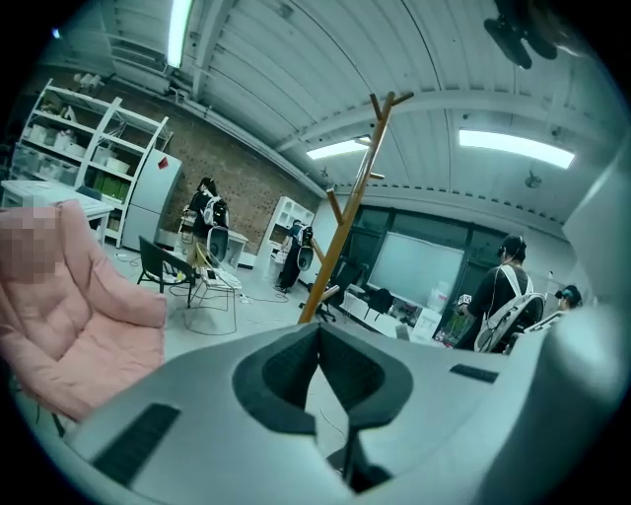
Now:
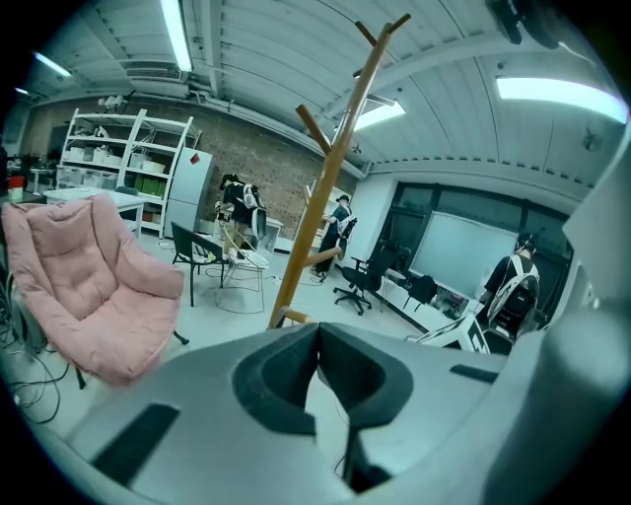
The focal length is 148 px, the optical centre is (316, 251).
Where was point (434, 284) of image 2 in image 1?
[390, 296]
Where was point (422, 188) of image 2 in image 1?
[379, 211]
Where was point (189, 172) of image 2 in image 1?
[155, 176]
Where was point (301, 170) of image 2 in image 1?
[268, 185]
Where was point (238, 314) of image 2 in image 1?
[210, 336]
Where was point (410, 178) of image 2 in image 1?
[369, 201]
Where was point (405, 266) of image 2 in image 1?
[364, 281]
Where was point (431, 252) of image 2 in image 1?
[386, 268]
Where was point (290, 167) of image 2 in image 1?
[258, 182]
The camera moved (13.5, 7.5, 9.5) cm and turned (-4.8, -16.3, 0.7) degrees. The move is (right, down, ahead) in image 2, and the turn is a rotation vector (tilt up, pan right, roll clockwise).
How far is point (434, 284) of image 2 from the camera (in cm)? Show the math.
Same point in image 1: (390, 296)
Lens distortion: too large to triangulate
Depth ≈ 205.6 cm
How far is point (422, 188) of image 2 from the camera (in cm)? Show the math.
Same point in image 1: (379, 211)
Lens distortion: too large to triangulate
Depth ≈ 254.5 cm
